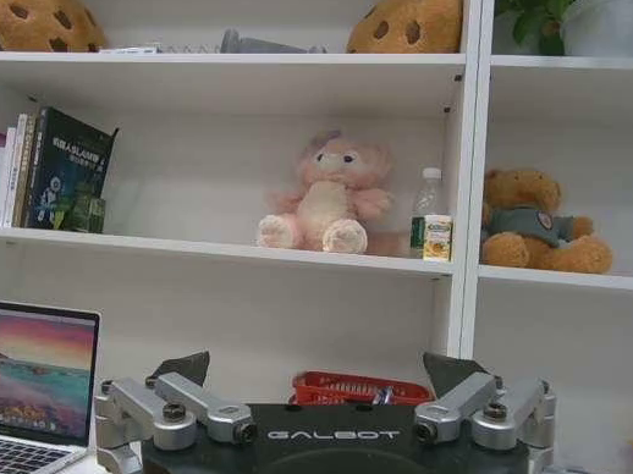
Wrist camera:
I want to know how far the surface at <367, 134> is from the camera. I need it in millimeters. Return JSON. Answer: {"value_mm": 1047}
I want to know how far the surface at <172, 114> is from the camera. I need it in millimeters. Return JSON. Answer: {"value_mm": 1108}
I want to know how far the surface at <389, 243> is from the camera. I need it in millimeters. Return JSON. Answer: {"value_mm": 955}
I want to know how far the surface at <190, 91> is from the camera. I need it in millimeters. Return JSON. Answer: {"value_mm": 983}
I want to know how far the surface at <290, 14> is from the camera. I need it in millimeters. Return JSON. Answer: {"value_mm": 1109}
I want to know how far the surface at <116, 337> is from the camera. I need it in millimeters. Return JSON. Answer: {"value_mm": 1059}
